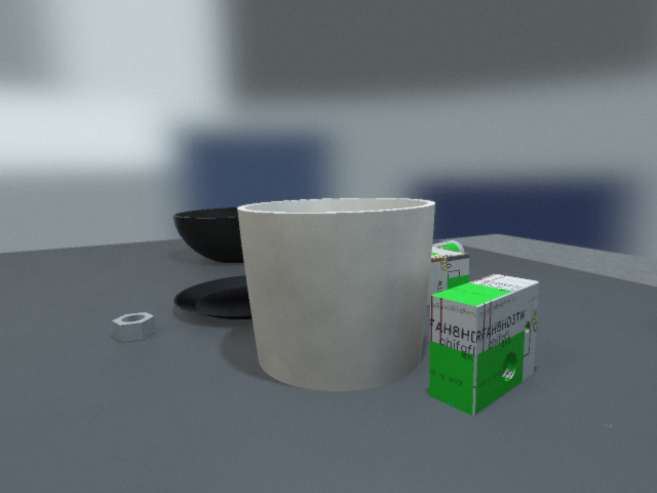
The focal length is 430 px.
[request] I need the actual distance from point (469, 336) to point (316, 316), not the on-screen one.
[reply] 7.7 centimeters.
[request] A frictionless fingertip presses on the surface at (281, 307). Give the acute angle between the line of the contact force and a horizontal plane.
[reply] 4°.
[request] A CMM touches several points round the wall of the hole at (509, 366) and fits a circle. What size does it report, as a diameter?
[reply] 1.6 centimeters.
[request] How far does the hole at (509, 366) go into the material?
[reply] 0.5 centimeters.
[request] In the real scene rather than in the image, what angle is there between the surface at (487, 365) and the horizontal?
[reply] 90°.
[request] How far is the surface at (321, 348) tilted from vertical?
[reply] 5°.
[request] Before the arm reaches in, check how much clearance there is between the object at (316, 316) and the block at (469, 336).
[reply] 1.8 centimeters.
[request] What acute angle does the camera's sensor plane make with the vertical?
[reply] 10°.
